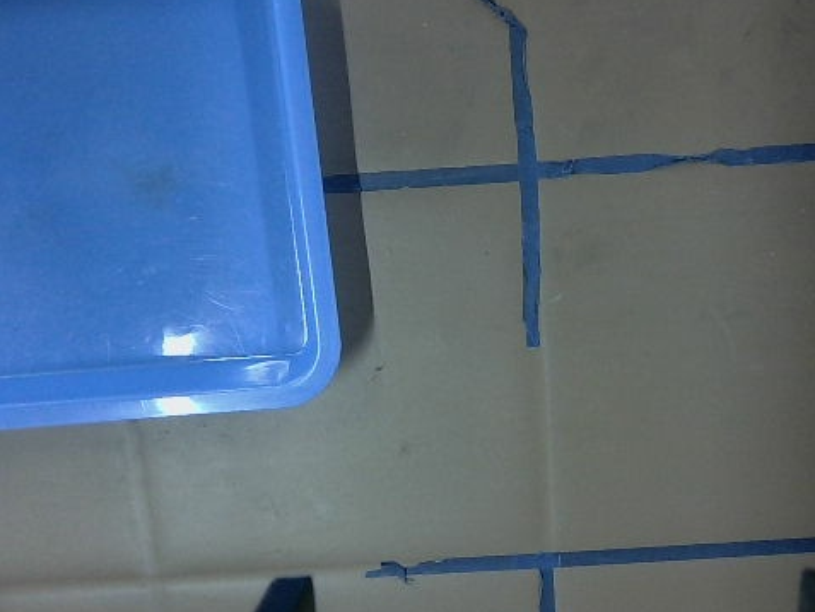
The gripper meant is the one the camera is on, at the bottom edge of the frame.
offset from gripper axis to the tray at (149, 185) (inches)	left 8.2, then up 3.9
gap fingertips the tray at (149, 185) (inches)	14.9
